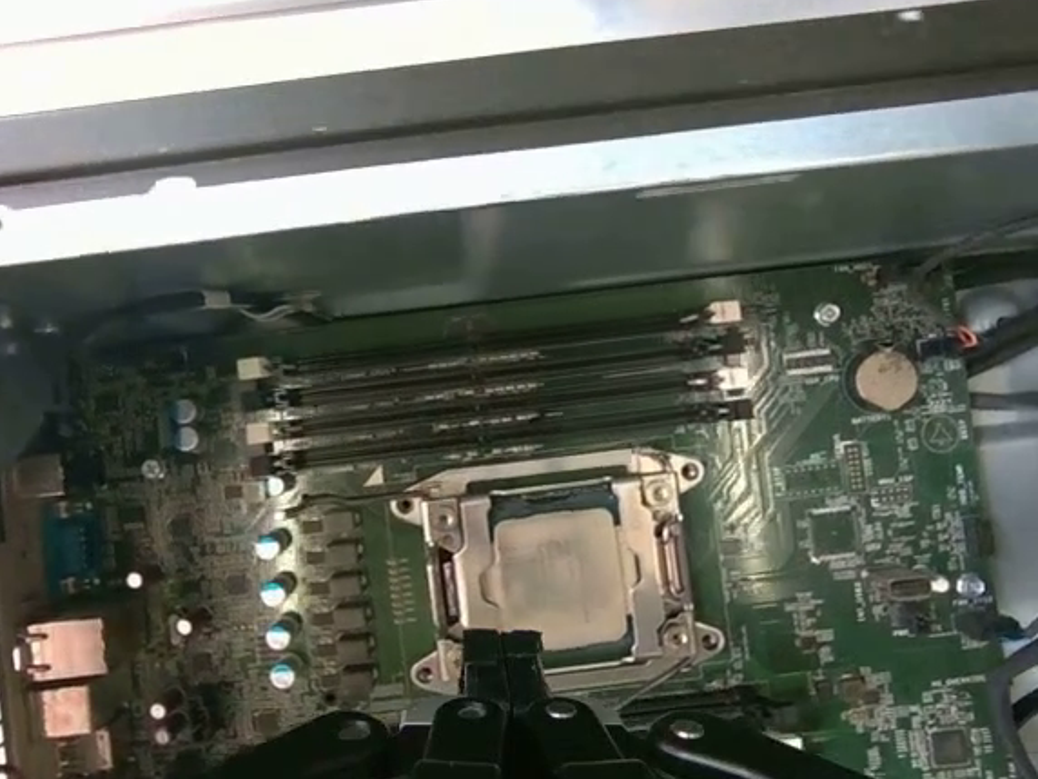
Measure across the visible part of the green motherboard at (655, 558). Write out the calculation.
True size: about 27.9 cm
Edges: (127, 604), (986, 530)
Size in pixels = sqrt((986 - 127)^2 + (604 - 530)^2) = 862 px
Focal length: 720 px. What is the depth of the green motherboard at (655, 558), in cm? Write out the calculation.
Depth = focal length * true size / size in pixels = 720 * 27.9 / 862 = 23.3 cm
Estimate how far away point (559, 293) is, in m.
0.23
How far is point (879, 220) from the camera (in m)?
0.18
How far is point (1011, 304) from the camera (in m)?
0.25
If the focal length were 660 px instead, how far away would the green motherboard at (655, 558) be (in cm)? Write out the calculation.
Depth = focal length * true size / size in pixels = 660 * 27.9 / 862 = 21.4 cm
